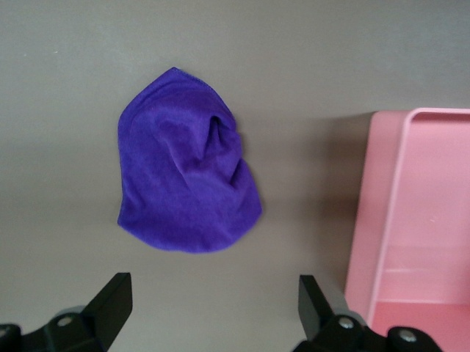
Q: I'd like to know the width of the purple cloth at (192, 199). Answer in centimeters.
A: Approximately 17.3 cm.
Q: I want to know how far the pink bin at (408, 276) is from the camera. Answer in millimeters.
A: Estimated at 442 mm.
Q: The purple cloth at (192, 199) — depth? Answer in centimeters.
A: Around 41.6 cm.
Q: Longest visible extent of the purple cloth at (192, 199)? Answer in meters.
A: It comes to about 0.249 m.
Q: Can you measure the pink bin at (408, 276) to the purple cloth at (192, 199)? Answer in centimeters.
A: Estimated: 35.8 cm.
